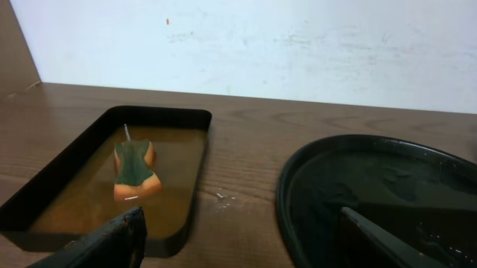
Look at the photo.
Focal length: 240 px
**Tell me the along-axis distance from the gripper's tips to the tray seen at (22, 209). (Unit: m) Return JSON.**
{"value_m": 0.125}

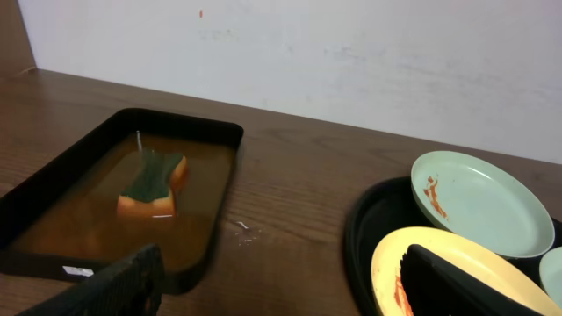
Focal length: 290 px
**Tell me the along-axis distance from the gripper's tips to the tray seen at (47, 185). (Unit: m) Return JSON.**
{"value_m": 0.177}

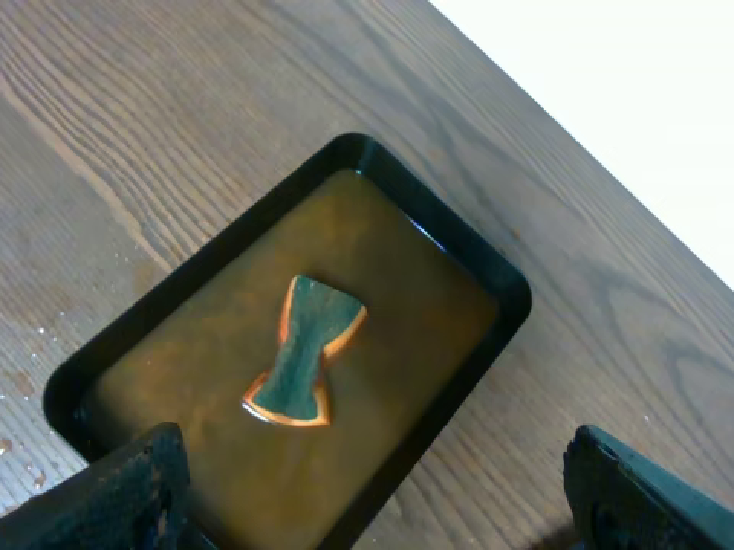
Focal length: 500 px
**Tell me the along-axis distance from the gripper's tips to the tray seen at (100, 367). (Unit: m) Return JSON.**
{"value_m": 0.173}

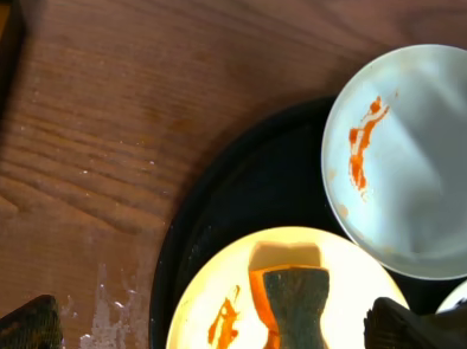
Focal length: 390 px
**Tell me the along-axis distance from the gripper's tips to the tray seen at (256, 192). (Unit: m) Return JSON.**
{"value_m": 0.205}

